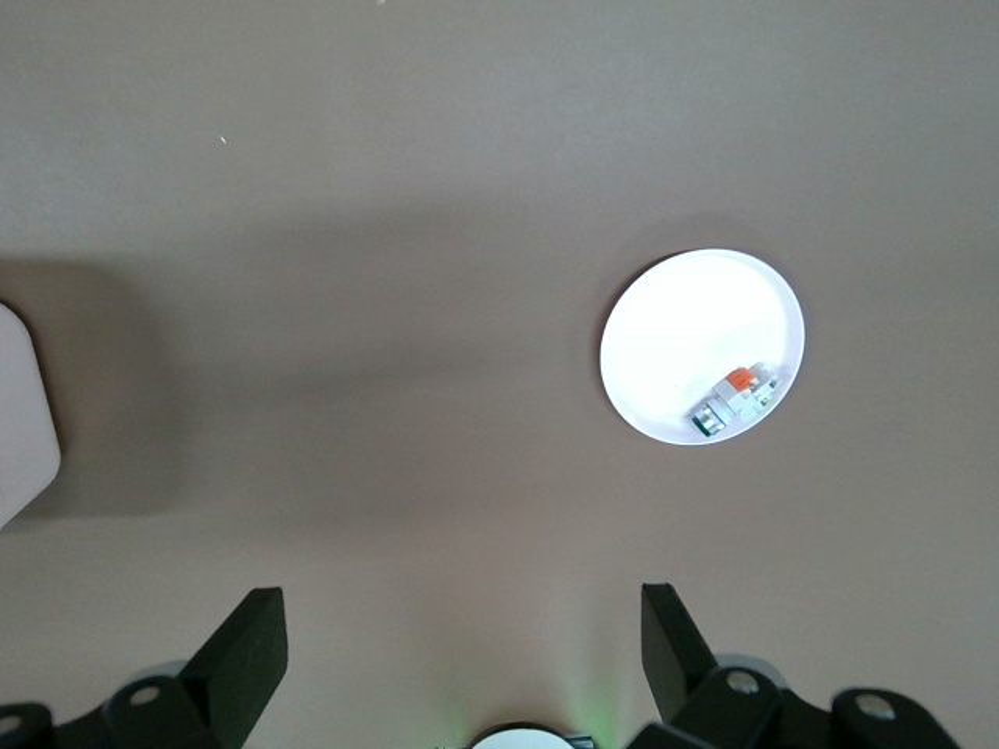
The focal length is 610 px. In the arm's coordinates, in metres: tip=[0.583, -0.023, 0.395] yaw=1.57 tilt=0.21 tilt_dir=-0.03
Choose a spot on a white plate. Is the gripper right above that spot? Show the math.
White plate: at (709, 312)
Going straight down, the gripper lands at: (488, 299)
Error right in the picture ≈ 0.199 m
Error up in the picture ≈ -0.014 m
Picture right, in the arm's axes = (cos(yaw), sin(yaw)) = (cos(1.57), sin(1.57)) = (0.001, 1.000)
Picture up, in the arm's axes = (-sin(yaw), cos(yaw)) = (-1.000, 0.001)
Move = error right × picture right + error up × picture up = 0.199 × (0.001, 1.000) + (-0.014) × (-1.000, 0.001) = (0.014, 0.199) m
Goal = tip + move = (0.583, -0.023) + (0.014, 0.199) = (0.597, 0.176) m
Distance to move = √(0.014² + 0.199²) = 0.199 m
Lined up (within 0.02 m)? 0.199 ≥ 0.02, so no
